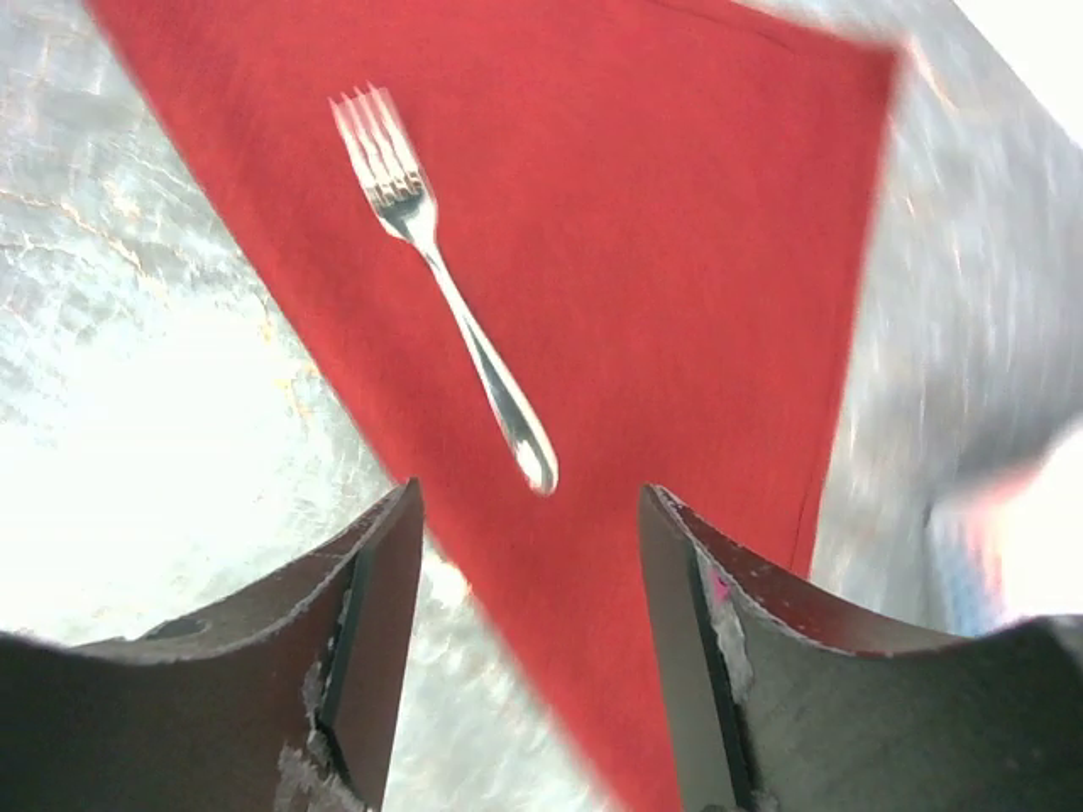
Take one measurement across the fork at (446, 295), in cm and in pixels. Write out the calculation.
True span ≈ 20.2 cm
Endpoints: (354, 96), (539, 493)
Span in the image = √((539 - 354)² + (493 - 96)²) = 438 px
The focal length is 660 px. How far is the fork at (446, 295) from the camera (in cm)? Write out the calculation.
Depth = focal length · true span / span in the image = 660 · 20.2 / 438 = 30.4 cm
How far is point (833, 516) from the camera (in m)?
0.348
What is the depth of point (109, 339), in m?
0.283
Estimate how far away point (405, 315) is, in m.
0.302
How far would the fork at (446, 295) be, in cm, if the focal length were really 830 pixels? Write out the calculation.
Depth = focal length · true span / span in the image = 830 · 20.2 / 438 = 38.3 cm
